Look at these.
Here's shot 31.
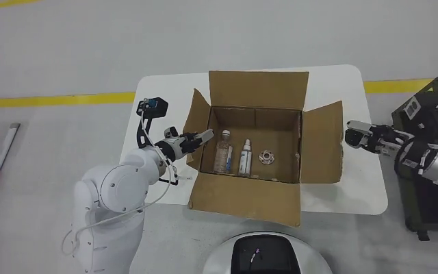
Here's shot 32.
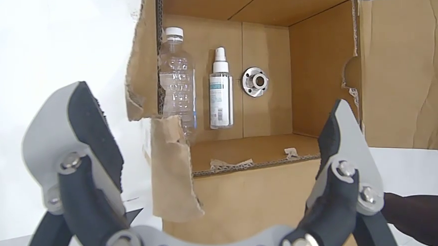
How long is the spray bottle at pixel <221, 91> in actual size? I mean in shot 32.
14.1 centimetres
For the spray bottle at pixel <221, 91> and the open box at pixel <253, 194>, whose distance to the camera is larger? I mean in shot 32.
the spray bottle
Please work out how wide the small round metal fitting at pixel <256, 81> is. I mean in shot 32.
5.3 centimetres
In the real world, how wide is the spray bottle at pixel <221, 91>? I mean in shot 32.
4.1 centimetres
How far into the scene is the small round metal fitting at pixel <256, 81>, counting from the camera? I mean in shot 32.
45.9 centimetres
